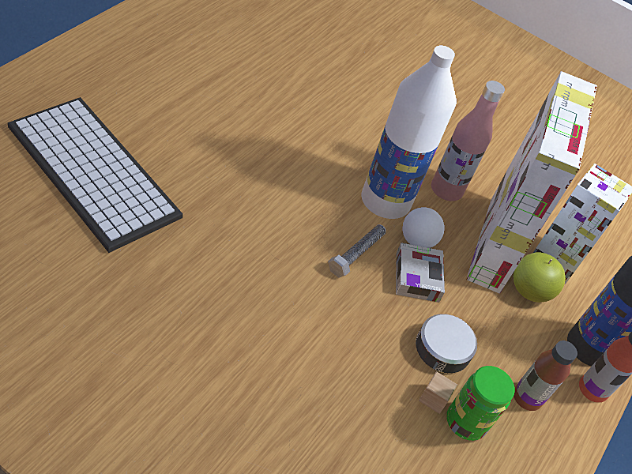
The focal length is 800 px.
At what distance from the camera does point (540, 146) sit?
3.520 ft

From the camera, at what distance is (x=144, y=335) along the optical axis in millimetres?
1105

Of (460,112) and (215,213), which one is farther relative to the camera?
(460,112)

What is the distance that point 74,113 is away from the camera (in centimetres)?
132.1

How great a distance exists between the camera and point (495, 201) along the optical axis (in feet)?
4.36

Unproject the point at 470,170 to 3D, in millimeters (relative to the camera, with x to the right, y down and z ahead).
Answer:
(256, -111, 1333)

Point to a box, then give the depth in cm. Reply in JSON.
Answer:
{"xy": [584, 218], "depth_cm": 122.2}

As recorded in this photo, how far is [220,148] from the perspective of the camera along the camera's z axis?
4.459 ft

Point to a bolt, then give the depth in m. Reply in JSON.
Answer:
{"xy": [355, 252], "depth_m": 1.241}

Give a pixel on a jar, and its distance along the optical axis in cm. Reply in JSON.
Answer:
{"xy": [480, 403], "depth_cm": 103.2}

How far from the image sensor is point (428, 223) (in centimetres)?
125.7

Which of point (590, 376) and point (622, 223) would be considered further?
point (622, 223)

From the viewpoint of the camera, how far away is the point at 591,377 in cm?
116.3

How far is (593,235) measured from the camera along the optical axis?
1.23 meters

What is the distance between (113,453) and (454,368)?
0.48 m

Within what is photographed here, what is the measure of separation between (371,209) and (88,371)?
52.9cm

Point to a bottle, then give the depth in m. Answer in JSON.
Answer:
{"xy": [467, 145], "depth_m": 1.291}

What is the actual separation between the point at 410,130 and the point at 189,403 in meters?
0.50

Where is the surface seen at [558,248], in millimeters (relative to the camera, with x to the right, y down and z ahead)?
(387, 18, 1286)

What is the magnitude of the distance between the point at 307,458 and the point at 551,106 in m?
0.59

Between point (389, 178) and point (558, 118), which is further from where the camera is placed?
point (389, 178)
